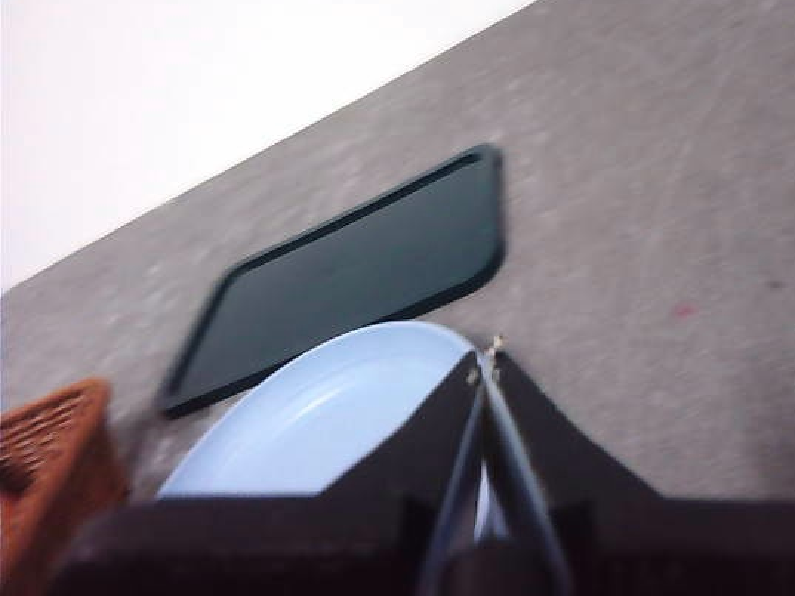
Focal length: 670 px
lateral move to align with the brown wicker basket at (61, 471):
left by 21.5 cm
claw alignment to the blue plate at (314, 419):
left by 9.4 cm / down by 15.2 cm
TCP vertical move in camera frame for the brown wicker basket:
down
